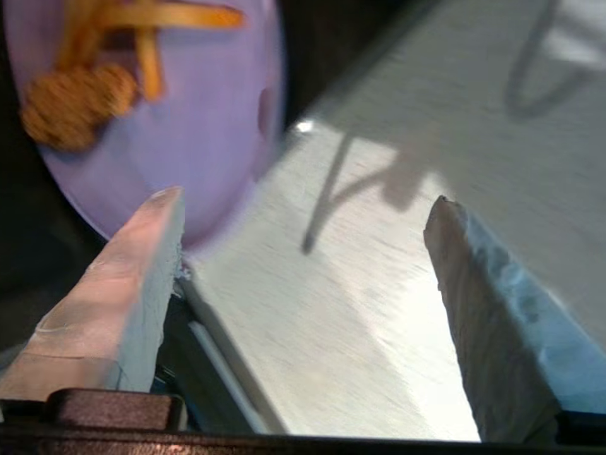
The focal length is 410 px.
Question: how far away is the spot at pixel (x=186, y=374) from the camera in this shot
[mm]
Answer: 374 mm

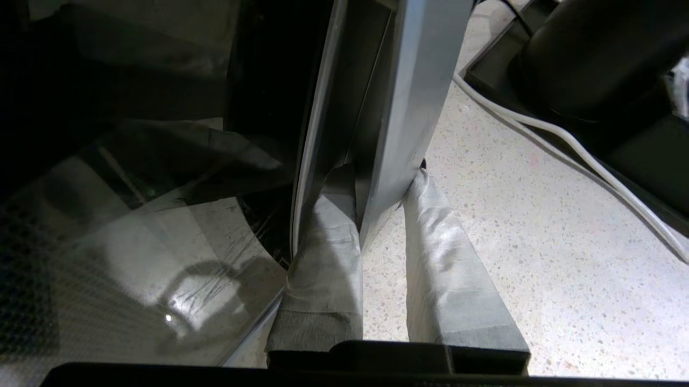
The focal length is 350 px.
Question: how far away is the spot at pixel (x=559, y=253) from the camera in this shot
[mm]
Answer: 326 mm

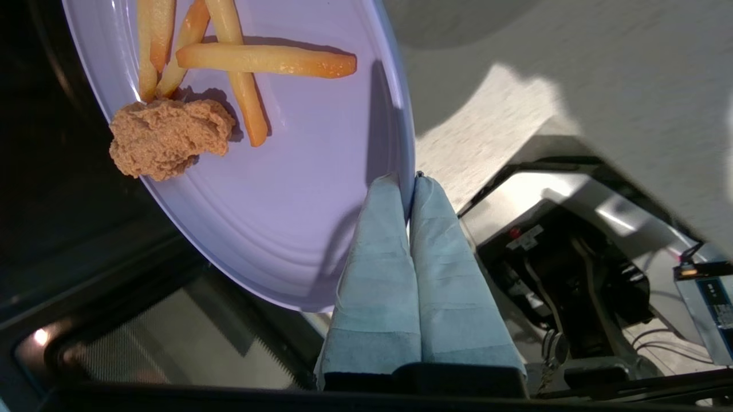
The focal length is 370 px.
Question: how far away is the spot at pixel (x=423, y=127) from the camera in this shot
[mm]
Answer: 285 mm

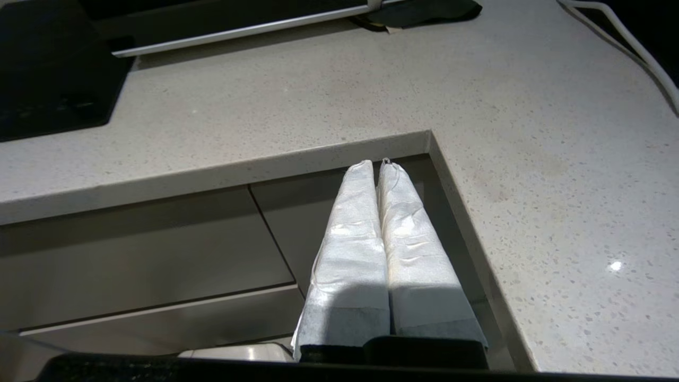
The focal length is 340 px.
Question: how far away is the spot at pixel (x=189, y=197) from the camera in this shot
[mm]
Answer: 420 mm

